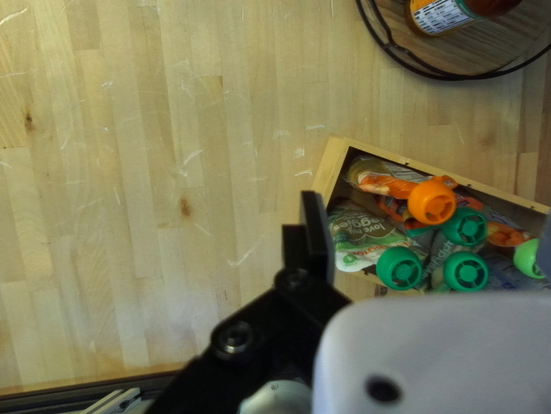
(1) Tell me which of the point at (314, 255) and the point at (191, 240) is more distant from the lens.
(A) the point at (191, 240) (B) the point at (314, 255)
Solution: A
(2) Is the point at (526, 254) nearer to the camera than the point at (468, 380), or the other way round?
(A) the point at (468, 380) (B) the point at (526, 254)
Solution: A
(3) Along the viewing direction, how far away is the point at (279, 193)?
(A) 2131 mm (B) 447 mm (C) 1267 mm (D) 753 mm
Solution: B
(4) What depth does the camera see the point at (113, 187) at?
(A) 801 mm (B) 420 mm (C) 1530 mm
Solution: B
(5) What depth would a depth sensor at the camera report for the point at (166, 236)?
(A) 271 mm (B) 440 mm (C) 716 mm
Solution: B
